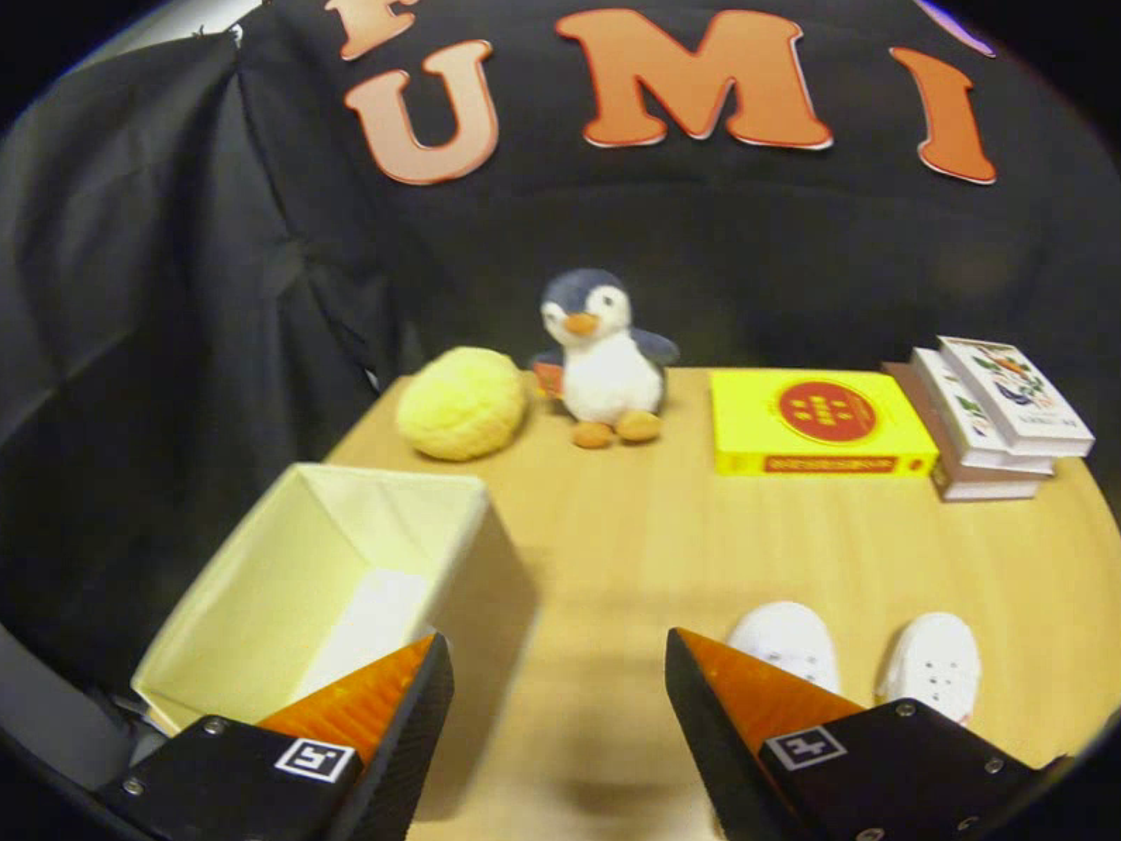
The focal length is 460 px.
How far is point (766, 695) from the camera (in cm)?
9.0
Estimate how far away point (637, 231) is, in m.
0.605
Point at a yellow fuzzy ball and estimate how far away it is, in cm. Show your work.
Pixel: (461, 407)
Edge pixels: (410, 382), (519, 426)
Span in pixels = √((519 − 410)² + (426 − 382)²) = 118 px
Physical span ≈ 14.1 cm
Distance from the camera = focal length × physical span ÷ span in pixels = 460 × 14.1 ÷ 118 = 55.0 cm
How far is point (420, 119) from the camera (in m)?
0.553
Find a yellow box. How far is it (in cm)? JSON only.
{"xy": [806, 421], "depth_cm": 44.3}
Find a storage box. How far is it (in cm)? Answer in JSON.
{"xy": [368, 558], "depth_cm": 40.2}
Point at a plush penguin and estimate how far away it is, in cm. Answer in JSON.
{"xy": [611, 382], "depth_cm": 49.8}
